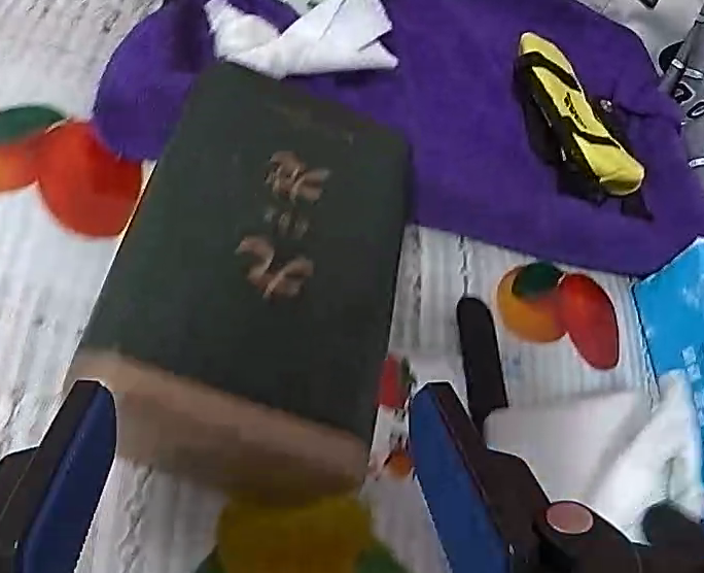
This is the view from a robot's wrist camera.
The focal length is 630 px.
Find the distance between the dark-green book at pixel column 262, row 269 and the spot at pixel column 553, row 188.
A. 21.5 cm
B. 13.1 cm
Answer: A. 21.5 cm
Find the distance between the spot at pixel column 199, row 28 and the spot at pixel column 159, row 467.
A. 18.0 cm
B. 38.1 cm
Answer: A. 18.0 cm
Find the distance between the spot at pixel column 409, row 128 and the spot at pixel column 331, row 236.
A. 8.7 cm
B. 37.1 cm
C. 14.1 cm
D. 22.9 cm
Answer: C. 14.1 cm
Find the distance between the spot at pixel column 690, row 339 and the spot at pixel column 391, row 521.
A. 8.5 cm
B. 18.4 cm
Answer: B. 18.4 cm
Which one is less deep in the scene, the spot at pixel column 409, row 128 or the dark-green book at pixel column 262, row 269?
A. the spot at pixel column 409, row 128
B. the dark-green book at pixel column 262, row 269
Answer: B. the dark-green book at pixel column 262, row 269
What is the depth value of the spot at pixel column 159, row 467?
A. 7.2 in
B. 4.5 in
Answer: A. 7.2 in
